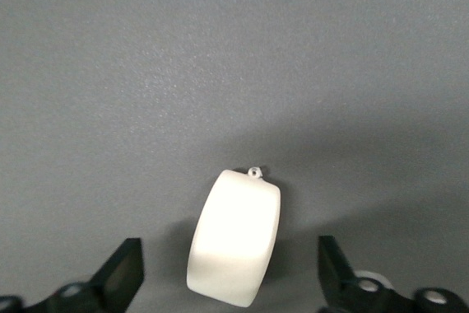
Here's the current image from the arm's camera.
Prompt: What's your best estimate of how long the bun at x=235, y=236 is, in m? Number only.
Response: 0.07

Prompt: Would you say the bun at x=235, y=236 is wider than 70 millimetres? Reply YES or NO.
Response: NO.

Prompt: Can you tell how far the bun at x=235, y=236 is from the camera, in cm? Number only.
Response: 15

